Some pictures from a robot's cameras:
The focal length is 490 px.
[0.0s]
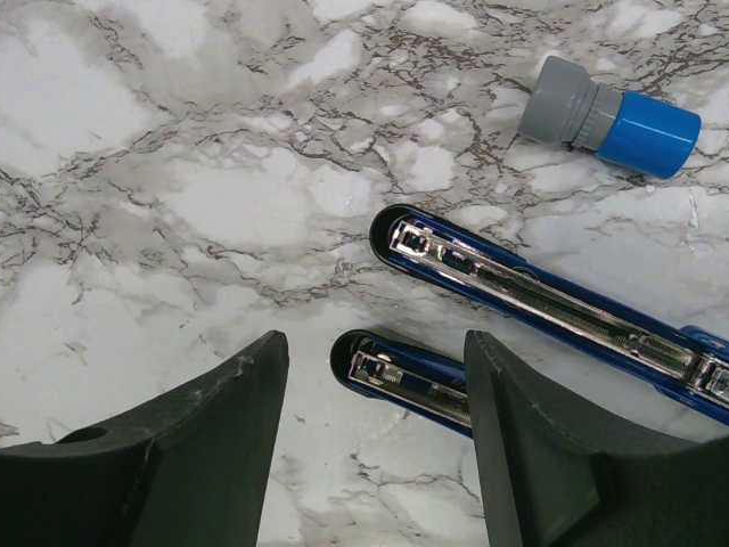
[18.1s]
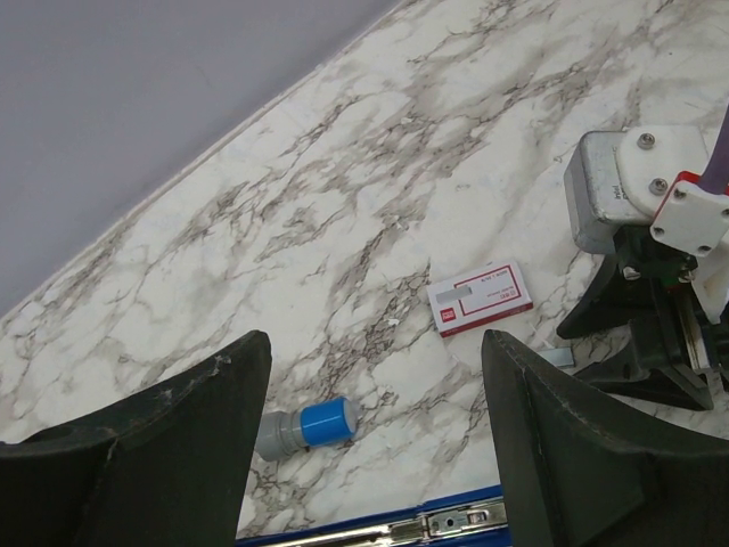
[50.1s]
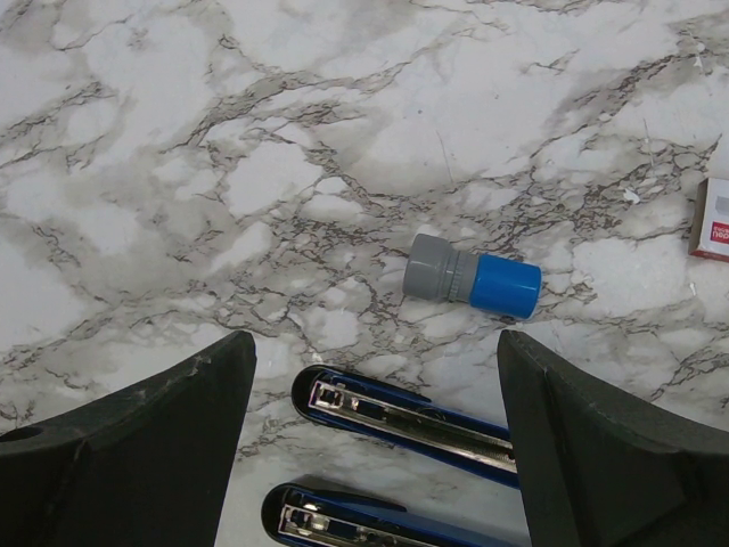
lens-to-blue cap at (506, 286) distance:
23.3 centimetres
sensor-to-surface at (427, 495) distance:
24.6 centimetres
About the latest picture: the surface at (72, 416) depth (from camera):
8.7 centimetres
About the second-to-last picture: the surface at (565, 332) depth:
30.1 centimetres
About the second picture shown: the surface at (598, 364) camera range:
25.9 centimetres
